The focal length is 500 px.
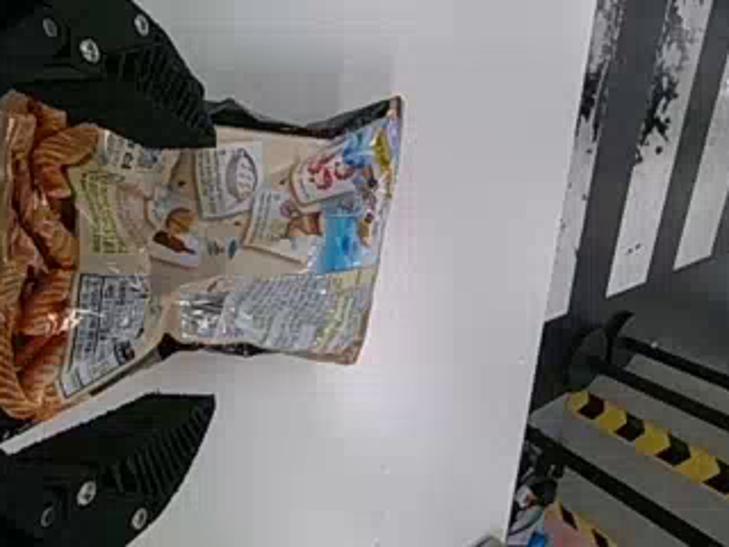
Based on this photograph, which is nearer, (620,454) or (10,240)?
(10,240)

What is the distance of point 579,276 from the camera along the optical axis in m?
2.07

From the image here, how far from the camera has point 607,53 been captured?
1715 millimetres

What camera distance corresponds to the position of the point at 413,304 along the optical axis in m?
0.39

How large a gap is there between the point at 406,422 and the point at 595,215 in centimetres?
186.0

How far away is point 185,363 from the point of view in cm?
29.5

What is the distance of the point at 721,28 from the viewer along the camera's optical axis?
2.17 metres

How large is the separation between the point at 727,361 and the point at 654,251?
2459mm

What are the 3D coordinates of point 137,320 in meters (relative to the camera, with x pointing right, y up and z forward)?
(-0.110, -0.023, 0.246)

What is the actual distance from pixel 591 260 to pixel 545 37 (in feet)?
6.24

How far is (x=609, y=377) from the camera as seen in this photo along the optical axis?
85.97 inches

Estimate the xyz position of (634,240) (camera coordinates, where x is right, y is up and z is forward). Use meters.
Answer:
(1.290, 0.158, 2.286)

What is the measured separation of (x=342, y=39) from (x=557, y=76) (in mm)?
219

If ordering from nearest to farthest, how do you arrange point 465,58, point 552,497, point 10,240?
point 10,240
point 465,58
point 552,497

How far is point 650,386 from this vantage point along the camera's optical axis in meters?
2.03

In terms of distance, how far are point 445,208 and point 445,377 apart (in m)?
0.16

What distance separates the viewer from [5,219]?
0.20m

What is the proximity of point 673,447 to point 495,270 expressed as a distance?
2.08 meters

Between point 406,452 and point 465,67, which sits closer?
point 465,67

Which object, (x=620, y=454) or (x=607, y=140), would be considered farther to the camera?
(x=620, y=454)

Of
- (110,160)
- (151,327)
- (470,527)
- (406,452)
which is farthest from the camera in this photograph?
(470,527)

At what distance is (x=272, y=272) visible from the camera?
0.26 m

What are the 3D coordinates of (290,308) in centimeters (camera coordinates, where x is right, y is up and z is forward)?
(-3.9, -1.9, 26.8)
